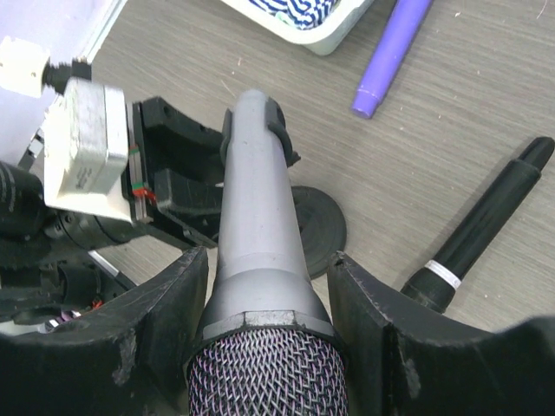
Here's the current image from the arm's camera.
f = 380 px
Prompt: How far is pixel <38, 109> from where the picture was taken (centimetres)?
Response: Roughly 64.9 centimetres.

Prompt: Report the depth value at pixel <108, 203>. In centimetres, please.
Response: Roughly 19.4 centimetres.

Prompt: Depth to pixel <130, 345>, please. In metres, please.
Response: Roughly 0.073 metres.

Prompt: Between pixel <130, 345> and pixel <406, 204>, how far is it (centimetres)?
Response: Roughly 38.6 centimetres.

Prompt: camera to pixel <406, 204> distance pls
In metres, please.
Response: Roughly 0.417 metres.

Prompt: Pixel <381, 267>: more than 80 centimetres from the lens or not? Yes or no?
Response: No.

